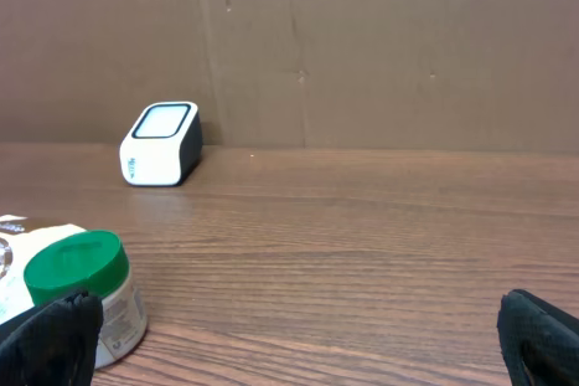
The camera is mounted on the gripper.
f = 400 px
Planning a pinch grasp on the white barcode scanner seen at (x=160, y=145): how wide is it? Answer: Roughly 4 inches.
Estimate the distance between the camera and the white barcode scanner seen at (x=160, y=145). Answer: It's roughly 22 inches from the lens.
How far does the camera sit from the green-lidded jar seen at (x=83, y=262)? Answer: The green-lidded jar seen at (x=83, y=262) sits about 11 inches away.
